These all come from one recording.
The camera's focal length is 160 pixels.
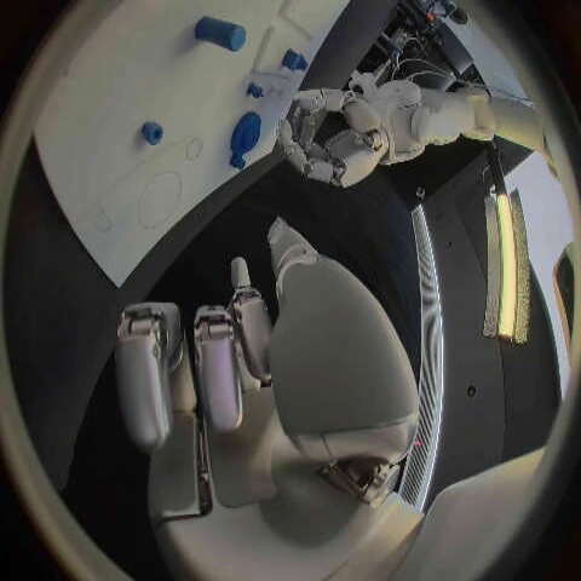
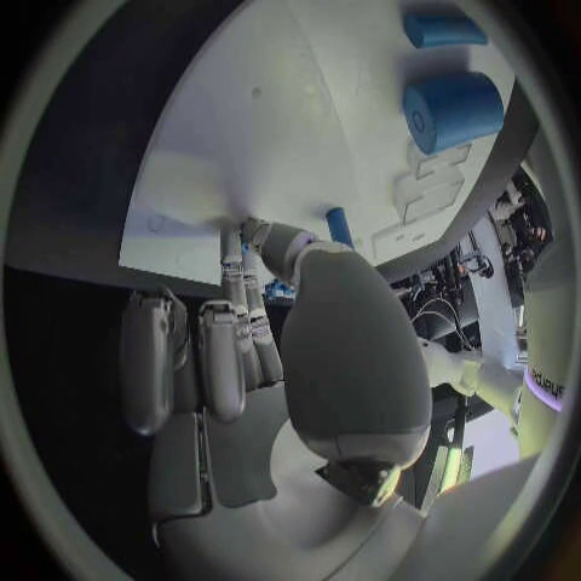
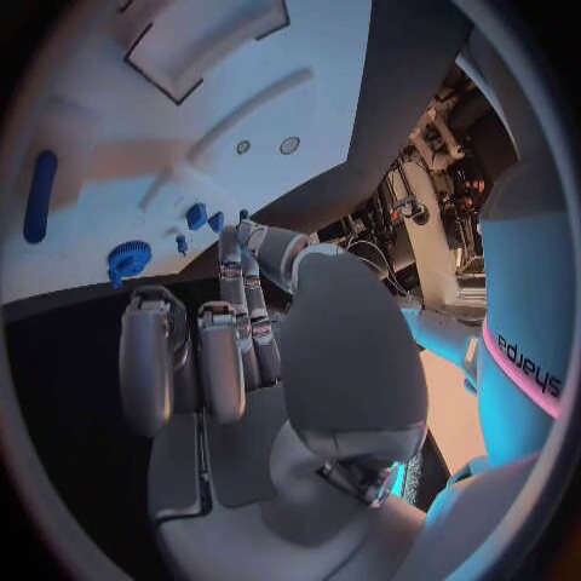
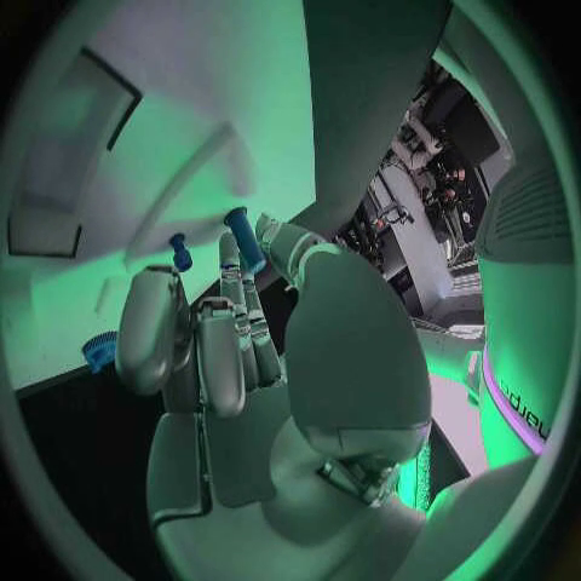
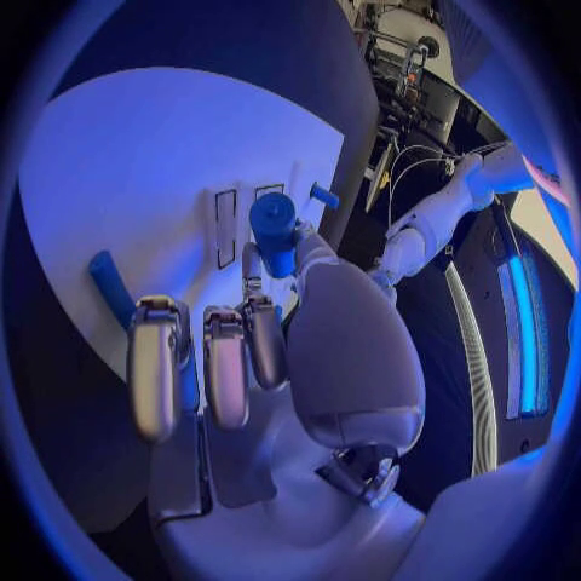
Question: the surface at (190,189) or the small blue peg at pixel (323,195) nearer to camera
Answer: the surface at (190,189)

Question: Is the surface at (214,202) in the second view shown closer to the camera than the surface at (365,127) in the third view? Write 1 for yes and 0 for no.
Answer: 1

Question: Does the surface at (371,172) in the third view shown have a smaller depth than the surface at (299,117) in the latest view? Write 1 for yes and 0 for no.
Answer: 0

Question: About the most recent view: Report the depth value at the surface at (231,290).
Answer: 18.5 cm

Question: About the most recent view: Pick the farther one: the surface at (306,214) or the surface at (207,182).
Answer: the surface at (306,214)

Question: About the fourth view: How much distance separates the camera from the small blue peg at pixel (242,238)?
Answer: 12.2 cm

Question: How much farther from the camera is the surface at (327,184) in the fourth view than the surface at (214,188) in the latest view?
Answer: 8.9 cm

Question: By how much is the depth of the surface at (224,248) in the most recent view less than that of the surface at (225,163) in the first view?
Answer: 8.9 cm

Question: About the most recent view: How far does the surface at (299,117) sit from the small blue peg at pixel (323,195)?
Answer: 9.9 cm

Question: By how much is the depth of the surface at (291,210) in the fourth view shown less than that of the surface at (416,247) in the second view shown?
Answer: 7.6 cm

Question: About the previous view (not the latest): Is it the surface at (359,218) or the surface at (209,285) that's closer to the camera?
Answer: the surface at (209,285)

